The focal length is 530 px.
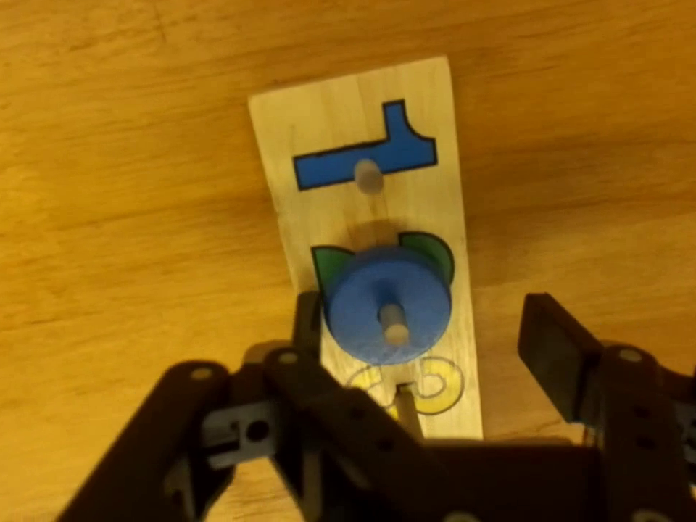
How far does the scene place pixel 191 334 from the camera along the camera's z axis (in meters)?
0.17

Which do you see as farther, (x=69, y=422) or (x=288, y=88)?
(x=69, y=422)

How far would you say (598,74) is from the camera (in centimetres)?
14.5

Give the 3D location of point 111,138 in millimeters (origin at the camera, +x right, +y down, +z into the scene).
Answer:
(-65, -34, 143)

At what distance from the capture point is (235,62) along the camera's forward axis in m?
0.14

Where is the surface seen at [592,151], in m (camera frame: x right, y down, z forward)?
(0.070, -0.031, 0.154)

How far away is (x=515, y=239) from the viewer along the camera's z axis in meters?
0.16

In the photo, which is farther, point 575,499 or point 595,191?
point 595,191

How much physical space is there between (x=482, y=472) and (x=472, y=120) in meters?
0.10

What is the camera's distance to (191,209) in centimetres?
15.4

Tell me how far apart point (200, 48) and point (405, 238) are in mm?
77

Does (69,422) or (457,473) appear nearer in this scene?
(457,473)

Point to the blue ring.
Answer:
(362,308)

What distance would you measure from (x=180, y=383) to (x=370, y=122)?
3.28 inches

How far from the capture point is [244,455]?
11.4 cm

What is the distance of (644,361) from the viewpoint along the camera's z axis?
0.407 ft

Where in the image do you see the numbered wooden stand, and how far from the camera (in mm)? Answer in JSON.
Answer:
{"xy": [318, 209], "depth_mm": 154}

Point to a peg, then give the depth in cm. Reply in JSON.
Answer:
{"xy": [396, 330], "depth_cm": 14.8}

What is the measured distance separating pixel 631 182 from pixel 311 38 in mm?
101

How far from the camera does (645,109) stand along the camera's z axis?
5.90 inches
